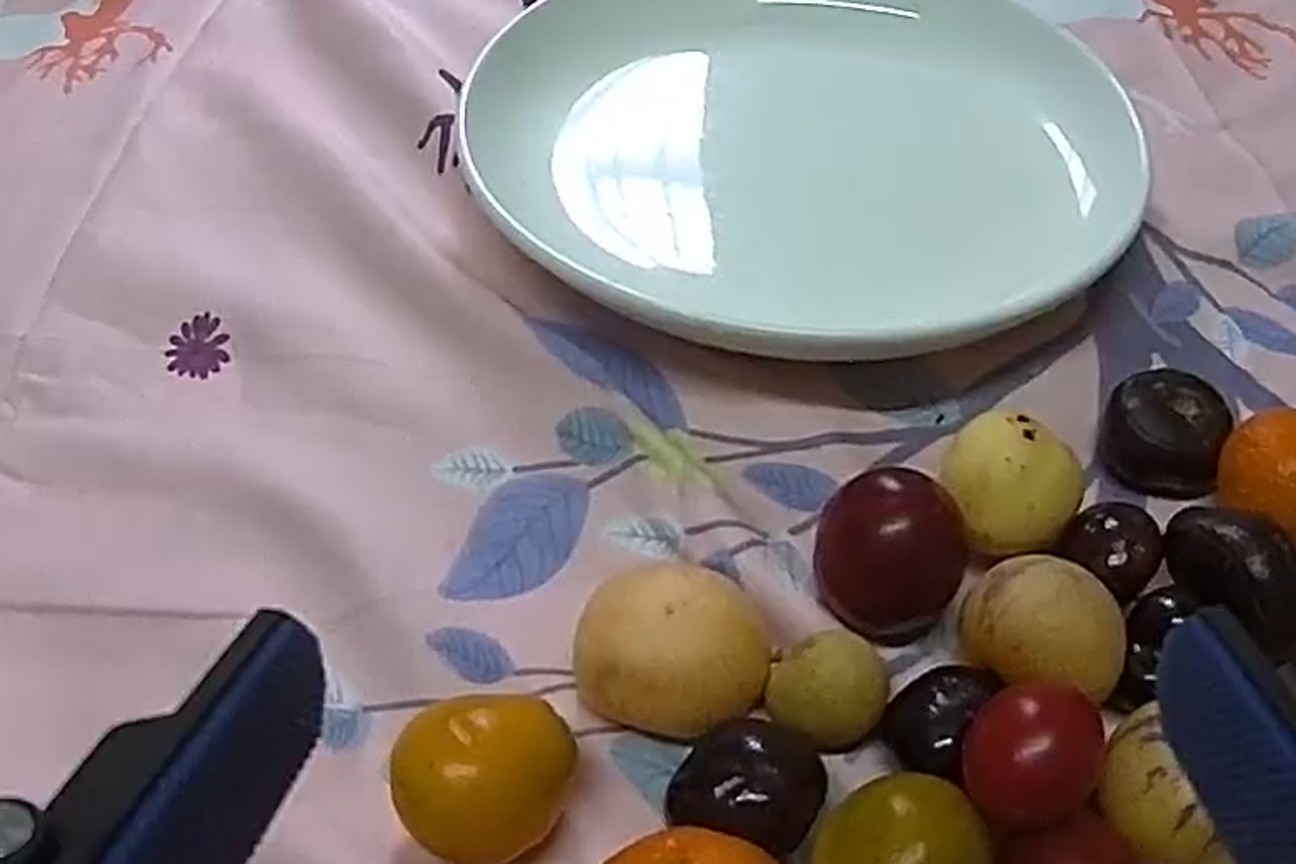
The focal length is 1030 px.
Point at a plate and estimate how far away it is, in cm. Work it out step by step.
Pixel: (572, 67)
Edges: (454, 142), (1150, 169)
Apparent size = √((1150 − 454)² + (169 − 142)²) = 697 px
True size ≈ 25.2 cm
Distance = focal length × true size / apparent size = 1030 × 25.2 / 697 = 37.2 cm
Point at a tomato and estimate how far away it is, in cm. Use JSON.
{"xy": [1033, 753], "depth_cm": 18.8}
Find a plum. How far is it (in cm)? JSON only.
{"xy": [892, 553], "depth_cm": 24.0}
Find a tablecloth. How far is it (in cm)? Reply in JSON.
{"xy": [205, 200], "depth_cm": 37.3}
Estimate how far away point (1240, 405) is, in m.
0.31
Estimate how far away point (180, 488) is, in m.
0.28
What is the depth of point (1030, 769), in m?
0.19
